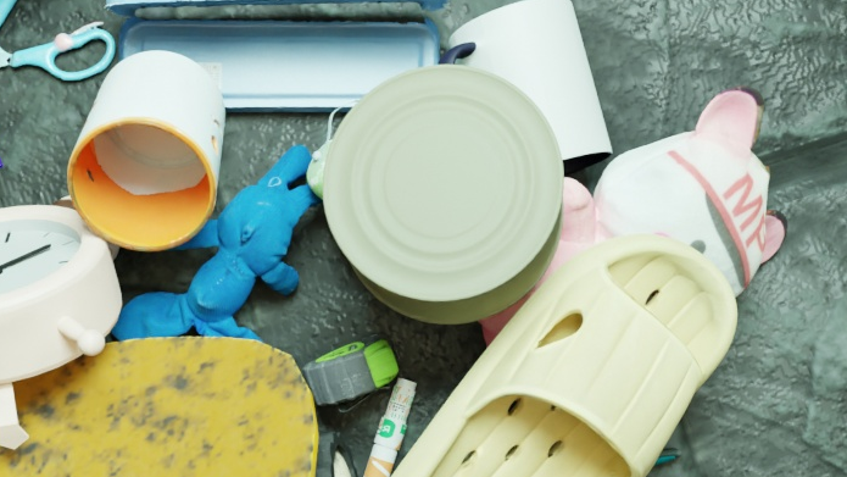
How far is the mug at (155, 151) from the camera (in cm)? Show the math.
Edge pixels: (145, 50), (146, 252)
Real span ≈ 11.9 cm
Apparent span = √((146 - 145)² + (252 - 50)²) = 202 px
Focal length ≈ 1120 px
Distance = focal length · real span / apparent span = 1120 · 11.9 / 202 = 66.0 cm
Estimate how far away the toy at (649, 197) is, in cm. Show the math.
Edge pixels: (562, 218), (786, 220)
Real span ≈ 13.8 cm
Apparent span = √((786 - 562)² + (220 - 218)²) = 224 px
Distance = focal length · real span / apparent span = 1120 · 13.8 / 224 = 69.0 cm
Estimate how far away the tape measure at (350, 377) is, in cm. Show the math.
Edge pixels: (311, 389), (394, 354)
Real span ≈ 5.7 cm
Apparent span = √((394 - 311)² + (389 - 354)²) = 90 px
Distance = focal length · real span / apparent span = 1120 · 5.7 / 90 = 70.9 cm
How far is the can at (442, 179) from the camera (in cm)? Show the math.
Edge pixels: (442, 64), (442, 324)
Real span ≈ 14.1 cm
Apparent span = 324 - 64 = 260 px
Distance = focal length · real span / apparent span = 1120 · 14.1 / 260 = 60.7 cm
